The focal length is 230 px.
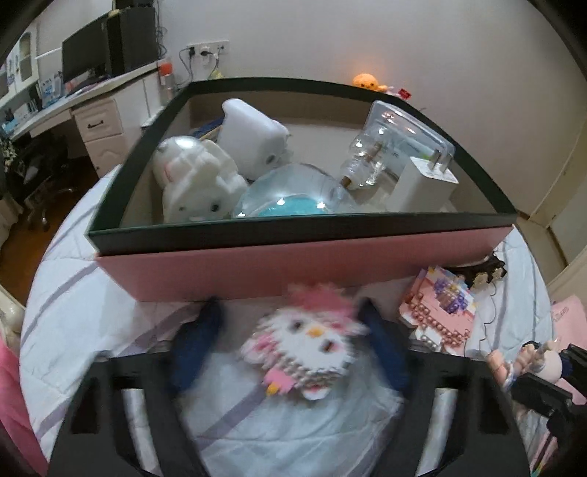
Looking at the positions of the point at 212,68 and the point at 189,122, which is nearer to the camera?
the point at 189,122

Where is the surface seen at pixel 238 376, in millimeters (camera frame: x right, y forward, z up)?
(-24, 91, -64)

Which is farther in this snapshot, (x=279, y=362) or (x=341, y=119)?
(x=341, y=119)

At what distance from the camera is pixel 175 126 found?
17.2 cm

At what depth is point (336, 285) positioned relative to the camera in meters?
0.12

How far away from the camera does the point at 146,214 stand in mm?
118

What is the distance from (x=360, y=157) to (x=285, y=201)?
88 millimetres

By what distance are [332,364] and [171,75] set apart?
1.40 m

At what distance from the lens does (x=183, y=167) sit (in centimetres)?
10.3

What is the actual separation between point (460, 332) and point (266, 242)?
0.11m

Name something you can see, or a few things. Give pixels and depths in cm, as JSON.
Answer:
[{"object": "pink box", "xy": [293, 264], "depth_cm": 9.3}, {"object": "block cat", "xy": [304, 352], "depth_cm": 8.0}]

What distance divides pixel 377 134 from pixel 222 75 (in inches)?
48.90

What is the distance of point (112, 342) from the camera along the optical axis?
0.09 m

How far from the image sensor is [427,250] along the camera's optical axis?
0.11 metres

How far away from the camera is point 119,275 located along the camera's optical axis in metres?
0.08

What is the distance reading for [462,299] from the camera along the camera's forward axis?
4.06 inches

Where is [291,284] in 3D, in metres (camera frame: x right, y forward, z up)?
(0.001, 0.108, -0.021)

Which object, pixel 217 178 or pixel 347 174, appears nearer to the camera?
pixel 217 178
